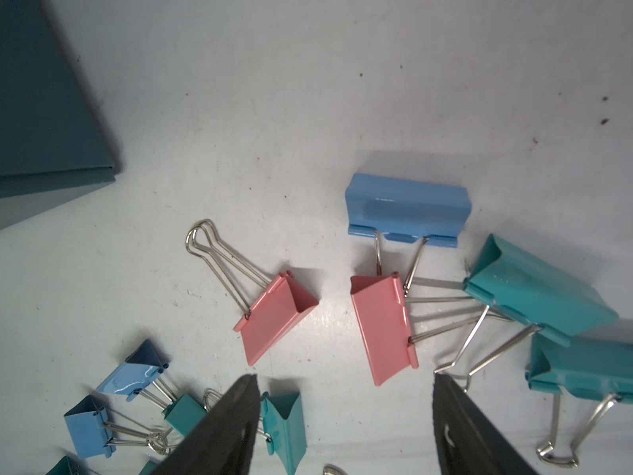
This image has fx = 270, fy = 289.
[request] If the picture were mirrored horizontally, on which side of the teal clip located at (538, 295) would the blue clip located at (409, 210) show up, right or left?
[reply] right
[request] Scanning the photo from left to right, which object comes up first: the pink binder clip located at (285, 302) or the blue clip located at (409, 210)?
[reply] the pink binder clip
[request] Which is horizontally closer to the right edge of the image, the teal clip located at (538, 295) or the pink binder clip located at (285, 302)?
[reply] the teal clip
